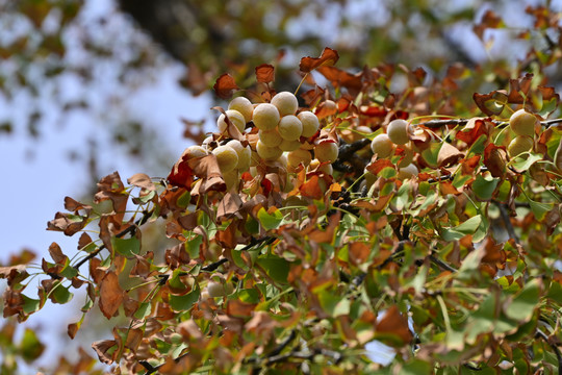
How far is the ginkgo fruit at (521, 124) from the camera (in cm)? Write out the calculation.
Edge pixels: (509, 122), (537, 122)
Real size ~ 2.8 cm
Size in the image = 537 - 509 = 28 px
Focal length ~ 1700 px
Depth = focal length * real size / size in the image = 1700 * 2.8 / 28 = 170.0 cm
